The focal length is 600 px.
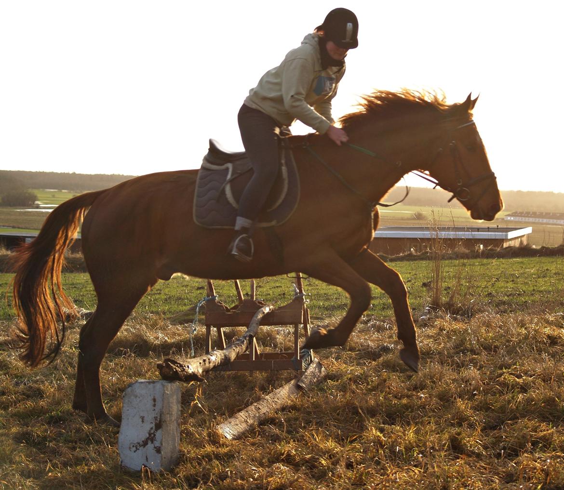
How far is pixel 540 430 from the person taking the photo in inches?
165

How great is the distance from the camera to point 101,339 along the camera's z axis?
532 cm

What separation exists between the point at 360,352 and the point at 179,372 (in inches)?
139

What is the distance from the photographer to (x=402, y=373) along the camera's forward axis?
20.3 ft

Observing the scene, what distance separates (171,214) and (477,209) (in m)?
2.55

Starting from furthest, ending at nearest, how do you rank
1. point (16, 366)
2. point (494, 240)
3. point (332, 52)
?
point (494, 240) → point (16, 366) → point (332, 52)

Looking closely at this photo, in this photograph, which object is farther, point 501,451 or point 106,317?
point 106,317

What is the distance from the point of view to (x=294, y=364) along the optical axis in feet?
19.9

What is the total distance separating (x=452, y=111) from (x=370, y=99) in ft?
2.29

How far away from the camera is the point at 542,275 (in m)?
17.2

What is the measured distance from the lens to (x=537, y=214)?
7731 centimetres

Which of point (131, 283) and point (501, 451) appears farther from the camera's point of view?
point (131, 283)

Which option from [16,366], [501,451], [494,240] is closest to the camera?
[501,451]

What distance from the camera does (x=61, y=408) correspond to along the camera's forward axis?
5.68m

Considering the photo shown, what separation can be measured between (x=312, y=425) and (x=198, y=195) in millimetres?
2082

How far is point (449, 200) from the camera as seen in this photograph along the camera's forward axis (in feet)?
16.0

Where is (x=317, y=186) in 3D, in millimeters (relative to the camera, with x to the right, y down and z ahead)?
(285, -469, 4789)

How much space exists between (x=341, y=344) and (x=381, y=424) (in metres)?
0.74

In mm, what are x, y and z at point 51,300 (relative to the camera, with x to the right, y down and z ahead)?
(-2259, 544, 5844)

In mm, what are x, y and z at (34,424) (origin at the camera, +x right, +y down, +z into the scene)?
(-2198, 1599, 5297)

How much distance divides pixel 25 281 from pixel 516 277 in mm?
14217

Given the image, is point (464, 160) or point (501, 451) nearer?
point (501, 451)

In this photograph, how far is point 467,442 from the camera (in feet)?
13.5
